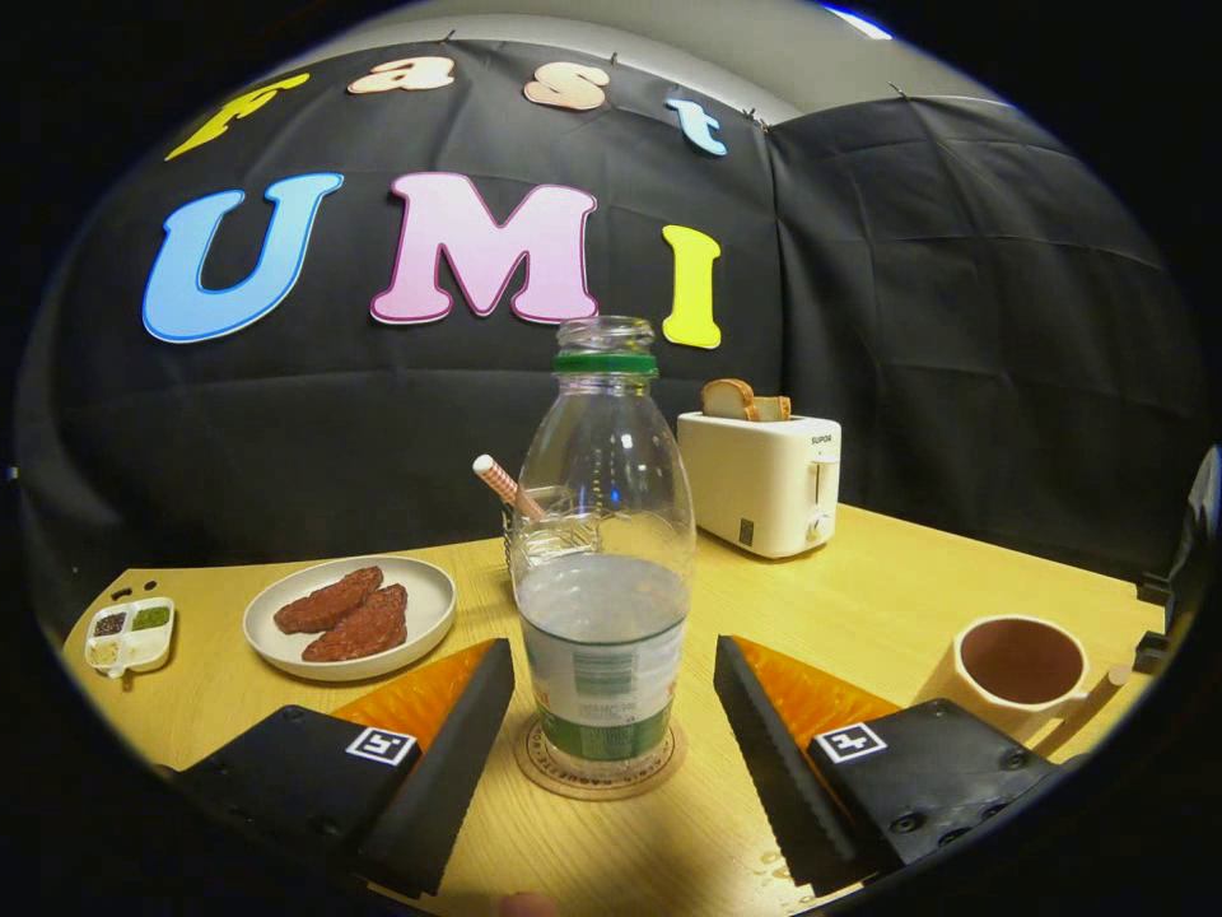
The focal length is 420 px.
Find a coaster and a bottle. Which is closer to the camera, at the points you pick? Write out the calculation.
Coaster: pixel (540, 768), depth ≈ 15.1 cm
Bottle: pixel (602, 558), depth ≈ 11.4 cm
Depths: 11.4 < 15.1
Closer: bottle
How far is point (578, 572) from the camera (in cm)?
11.4
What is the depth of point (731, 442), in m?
0.440
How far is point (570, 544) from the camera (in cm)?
11.4
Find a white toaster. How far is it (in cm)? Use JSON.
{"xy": [760, 466], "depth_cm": 40.9}
